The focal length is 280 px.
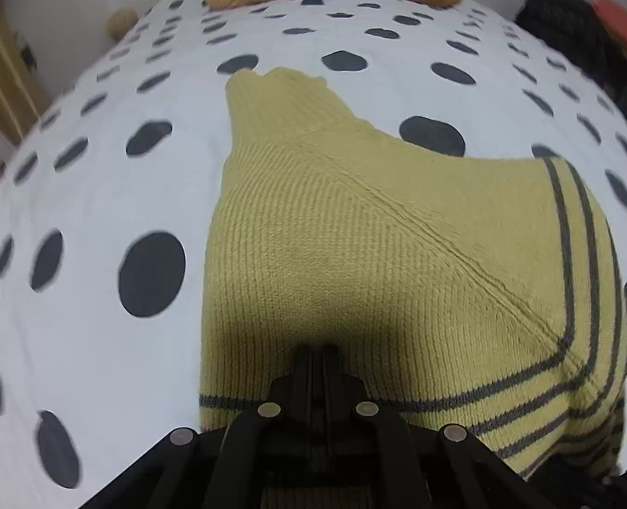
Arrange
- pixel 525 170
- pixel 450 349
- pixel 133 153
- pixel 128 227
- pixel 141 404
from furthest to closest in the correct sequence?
pixel 133 153, pixel 128 227, pixel 525 170, pixel 141 404, pixel 450 349

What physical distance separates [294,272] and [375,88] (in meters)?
0.255

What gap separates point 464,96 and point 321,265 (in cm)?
29.6

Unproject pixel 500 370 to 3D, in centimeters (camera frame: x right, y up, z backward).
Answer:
(7.7, -4.5, -9.1)

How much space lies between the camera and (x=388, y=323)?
0.338 ft

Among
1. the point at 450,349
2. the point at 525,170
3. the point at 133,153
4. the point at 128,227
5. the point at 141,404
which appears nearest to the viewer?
the point at 450,349

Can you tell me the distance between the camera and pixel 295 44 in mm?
349

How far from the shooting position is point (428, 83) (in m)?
0.273

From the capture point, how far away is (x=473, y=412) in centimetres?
8.6

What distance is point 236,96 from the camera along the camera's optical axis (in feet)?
0.639

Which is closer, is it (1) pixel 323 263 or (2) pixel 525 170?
(1) pixel 323 263

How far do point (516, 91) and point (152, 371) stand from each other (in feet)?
1.701

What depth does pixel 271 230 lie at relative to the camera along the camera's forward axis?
116mm

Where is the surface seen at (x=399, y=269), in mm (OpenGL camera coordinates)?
(34, -5, -110)

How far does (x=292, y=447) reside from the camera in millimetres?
64

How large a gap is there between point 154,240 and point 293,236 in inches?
5.03

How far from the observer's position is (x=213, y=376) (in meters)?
0.100

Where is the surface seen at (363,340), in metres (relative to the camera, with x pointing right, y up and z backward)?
(0.019, -0.032, -0.102)

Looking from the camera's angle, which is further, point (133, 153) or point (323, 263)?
point (133, 153)

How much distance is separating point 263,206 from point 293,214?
14mm

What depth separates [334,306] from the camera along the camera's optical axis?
0.106m

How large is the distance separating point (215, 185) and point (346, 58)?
0.262m

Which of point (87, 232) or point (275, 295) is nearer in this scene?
point (275, 295)
